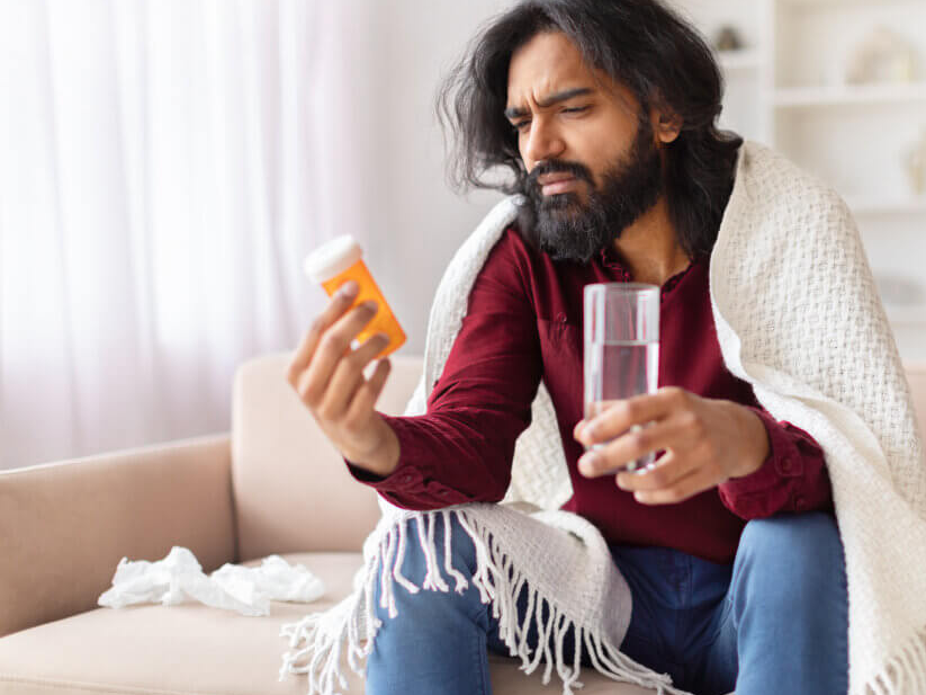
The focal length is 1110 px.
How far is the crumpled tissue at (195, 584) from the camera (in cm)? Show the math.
Endpoints: (113, 575), (326, 588)
Actual size ≈ 29.5 cm
Apparent size = √((326 − 113)² + (588 − 575)²) = 213 px
Distance from the camera = focal length × actual size / apparent size = 1110 × 29.5 / 213 = 153.7 cm
